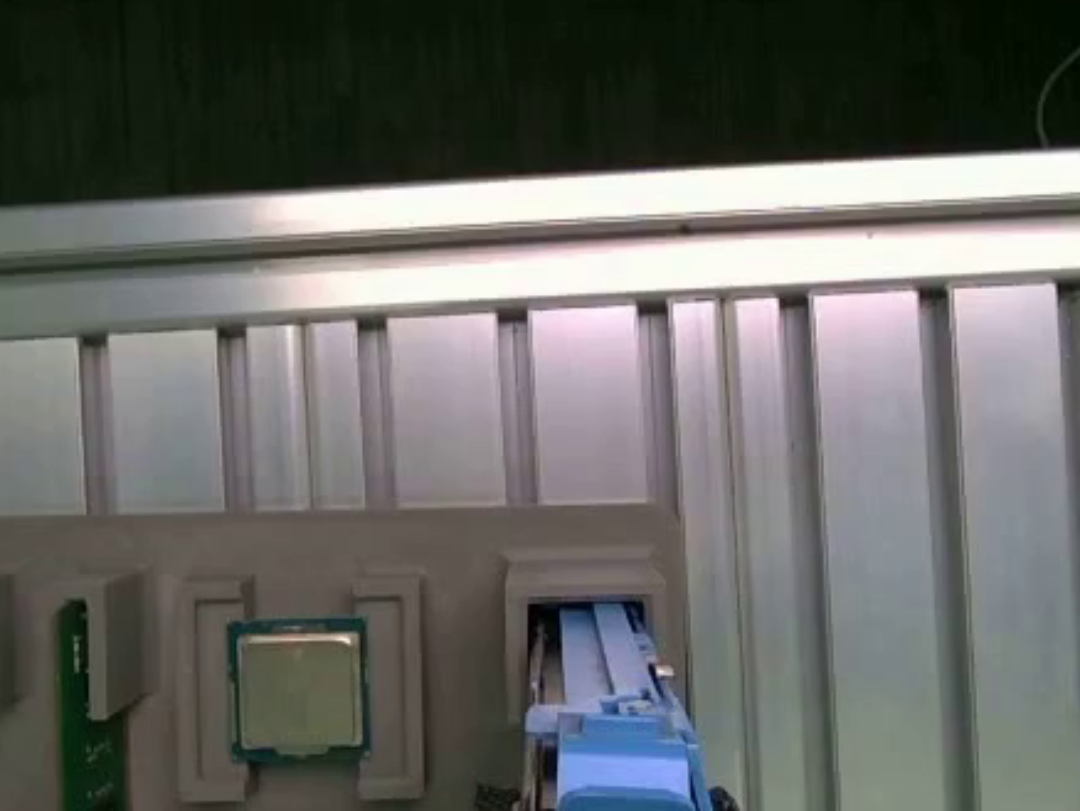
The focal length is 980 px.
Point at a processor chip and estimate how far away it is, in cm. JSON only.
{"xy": [297, 688], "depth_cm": 25.4}
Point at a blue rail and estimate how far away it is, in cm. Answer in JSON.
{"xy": [622, 794], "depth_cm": 12.0}
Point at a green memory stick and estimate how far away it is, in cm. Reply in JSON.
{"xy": [75, 794], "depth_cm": 24.4}
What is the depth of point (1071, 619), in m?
0.275
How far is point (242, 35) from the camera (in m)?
1.064
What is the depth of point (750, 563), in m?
0.275
